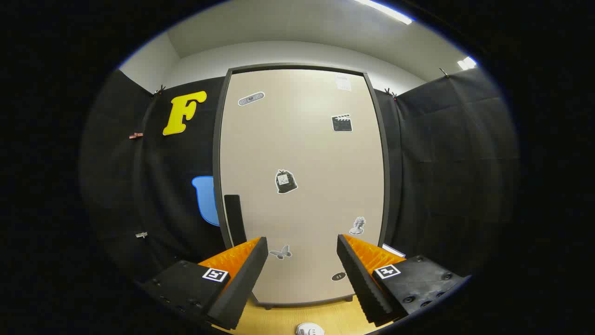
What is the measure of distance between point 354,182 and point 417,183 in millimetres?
683

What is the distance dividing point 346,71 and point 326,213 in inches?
15.28

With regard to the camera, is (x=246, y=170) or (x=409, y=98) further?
(x=409, y=98)

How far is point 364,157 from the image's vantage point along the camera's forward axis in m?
0.294

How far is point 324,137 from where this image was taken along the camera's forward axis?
28.4cm

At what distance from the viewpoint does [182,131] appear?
0.613 metres

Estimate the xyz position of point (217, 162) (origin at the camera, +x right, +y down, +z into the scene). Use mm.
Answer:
(-159, -25, 258)

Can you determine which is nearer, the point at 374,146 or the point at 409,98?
the point at 374,146

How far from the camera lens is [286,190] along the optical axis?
27.6 centimetres

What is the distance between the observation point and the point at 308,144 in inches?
11.06

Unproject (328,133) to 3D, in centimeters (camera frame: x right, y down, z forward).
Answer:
(5.3, -9.0, 28.5)

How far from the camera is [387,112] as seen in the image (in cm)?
78.5

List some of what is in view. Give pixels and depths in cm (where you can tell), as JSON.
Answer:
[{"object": "light wooden floor", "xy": [288, 318]}, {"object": "shoe cabinet", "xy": [302, 153], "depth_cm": 27.9}, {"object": "white shoe", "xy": [310, 330]}, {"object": "dark vertical handle", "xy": [234, 218], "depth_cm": 25.8}]

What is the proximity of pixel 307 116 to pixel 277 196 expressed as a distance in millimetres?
186

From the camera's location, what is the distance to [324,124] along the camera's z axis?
284 millimetres

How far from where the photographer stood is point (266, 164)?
27.1cm

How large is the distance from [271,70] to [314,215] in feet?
1.228
